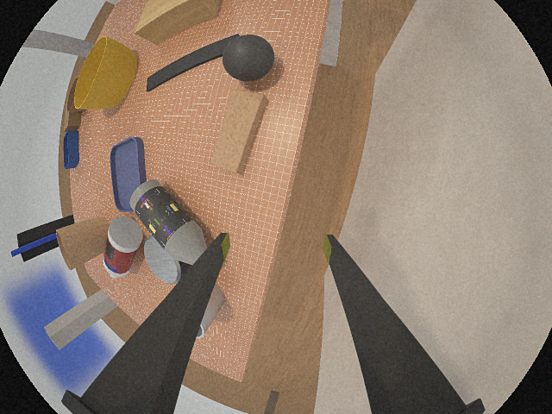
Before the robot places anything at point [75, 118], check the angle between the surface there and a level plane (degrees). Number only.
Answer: 90
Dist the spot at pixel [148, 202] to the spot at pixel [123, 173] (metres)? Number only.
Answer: 0.153
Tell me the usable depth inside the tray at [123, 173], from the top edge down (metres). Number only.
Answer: 0.011
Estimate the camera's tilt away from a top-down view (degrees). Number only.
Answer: 18
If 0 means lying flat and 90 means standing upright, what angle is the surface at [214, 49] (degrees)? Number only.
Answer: 0
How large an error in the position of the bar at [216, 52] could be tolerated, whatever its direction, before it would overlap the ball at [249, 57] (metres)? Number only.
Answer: 0.020
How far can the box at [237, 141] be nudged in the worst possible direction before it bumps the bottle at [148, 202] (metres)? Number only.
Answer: 0.074
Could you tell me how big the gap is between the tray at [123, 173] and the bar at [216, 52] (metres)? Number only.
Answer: 0.080
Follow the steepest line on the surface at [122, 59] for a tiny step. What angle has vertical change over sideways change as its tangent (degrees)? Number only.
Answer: 83
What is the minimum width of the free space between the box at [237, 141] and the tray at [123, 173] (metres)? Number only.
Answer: 0.146
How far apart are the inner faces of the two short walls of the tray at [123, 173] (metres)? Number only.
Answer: 0.124
